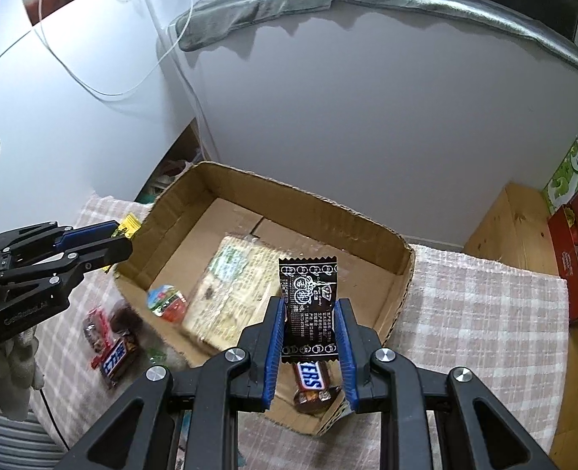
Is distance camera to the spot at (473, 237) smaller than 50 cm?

no

